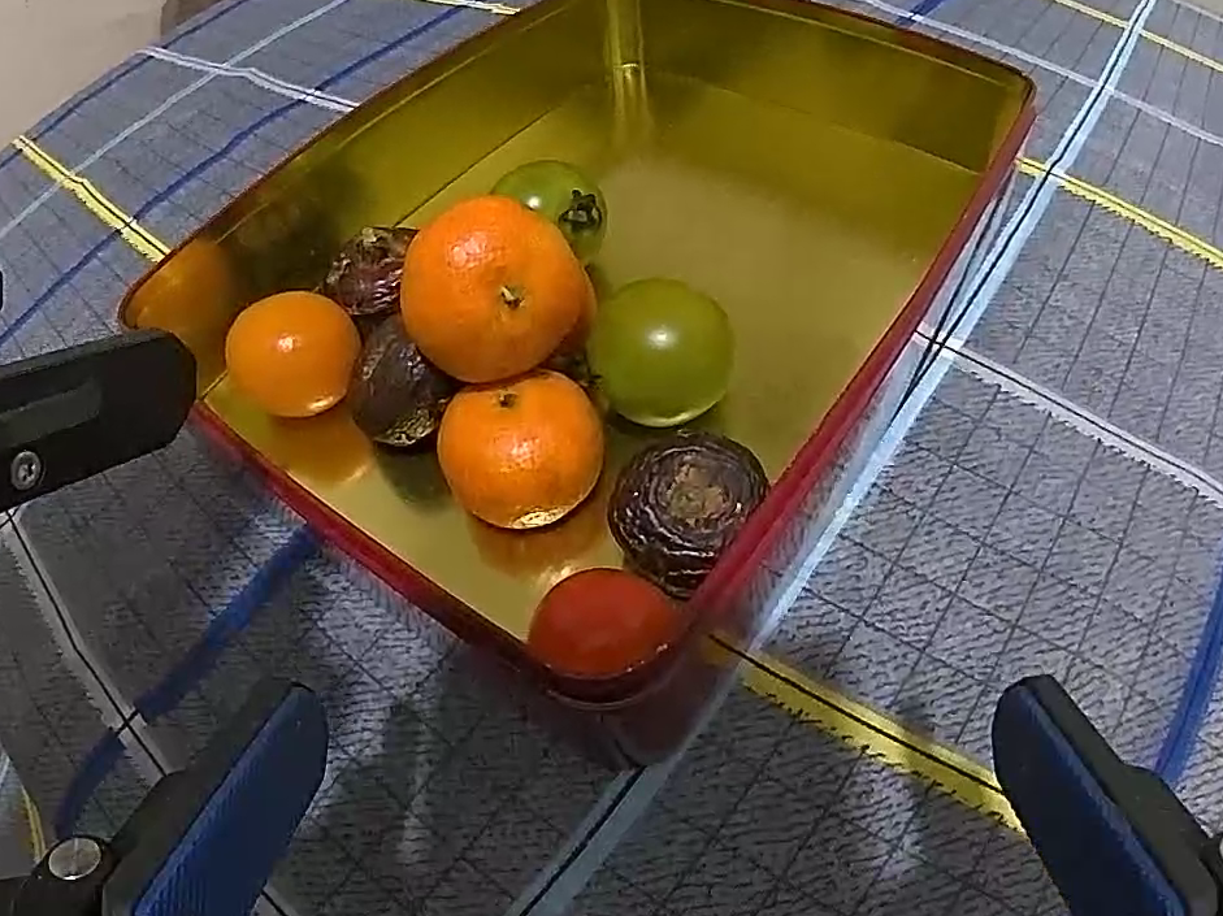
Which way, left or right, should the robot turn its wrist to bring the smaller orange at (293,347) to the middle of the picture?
Left.
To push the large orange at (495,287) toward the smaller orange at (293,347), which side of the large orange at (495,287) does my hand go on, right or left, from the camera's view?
Right.
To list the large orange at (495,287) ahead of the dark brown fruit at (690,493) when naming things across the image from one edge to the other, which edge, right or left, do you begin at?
Left.
